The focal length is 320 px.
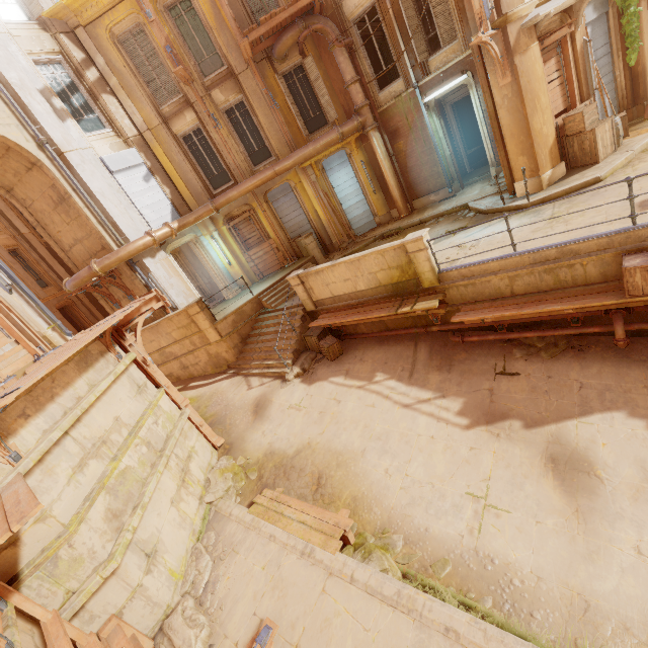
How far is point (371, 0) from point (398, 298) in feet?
37.8

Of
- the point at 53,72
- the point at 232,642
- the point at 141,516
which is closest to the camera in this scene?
the point at 232,642

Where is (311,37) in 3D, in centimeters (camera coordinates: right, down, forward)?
(-52, -1183, 1340)

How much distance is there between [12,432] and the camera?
5258mm

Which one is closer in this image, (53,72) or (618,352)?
(618,352)

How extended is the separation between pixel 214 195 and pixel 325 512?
14.3m

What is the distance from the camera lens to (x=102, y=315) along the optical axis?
23.7m

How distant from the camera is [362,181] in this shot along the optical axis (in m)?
15.6

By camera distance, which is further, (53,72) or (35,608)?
(53,72)

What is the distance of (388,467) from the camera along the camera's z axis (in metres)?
7.57

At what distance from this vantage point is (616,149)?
951cm

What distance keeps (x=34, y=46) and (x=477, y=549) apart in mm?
20103

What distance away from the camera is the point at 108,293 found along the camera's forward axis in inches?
556

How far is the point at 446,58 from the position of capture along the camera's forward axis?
11977mm

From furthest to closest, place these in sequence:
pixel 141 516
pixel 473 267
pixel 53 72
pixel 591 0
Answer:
pixel 53 72
pixel 591 0
pixel 473 267
pixel 141 516

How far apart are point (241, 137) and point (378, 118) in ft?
20.3

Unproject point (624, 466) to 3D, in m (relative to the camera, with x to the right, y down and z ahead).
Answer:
(5.39, 2.56, 5.82)

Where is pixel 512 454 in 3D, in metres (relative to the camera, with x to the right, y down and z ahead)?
(3.94, 2.71, 6.76)

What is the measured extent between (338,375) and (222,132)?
11.9 m

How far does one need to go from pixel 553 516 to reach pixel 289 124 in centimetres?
1614

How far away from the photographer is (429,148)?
44.8 feet

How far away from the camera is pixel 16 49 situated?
11.2 metres
